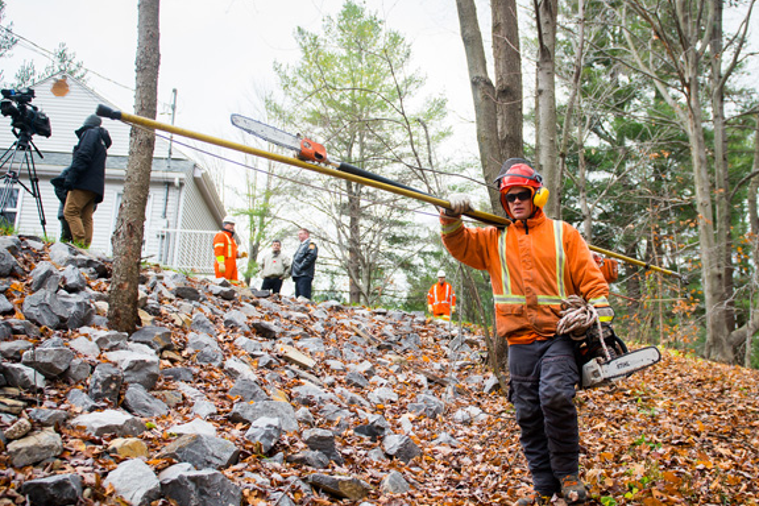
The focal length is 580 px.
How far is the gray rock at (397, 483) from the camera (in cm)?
444.1
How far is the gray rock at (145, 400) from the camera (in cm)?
452.7
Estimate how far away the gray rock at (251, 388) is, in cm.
535.9
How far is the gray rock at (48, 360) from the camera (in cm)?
434.8
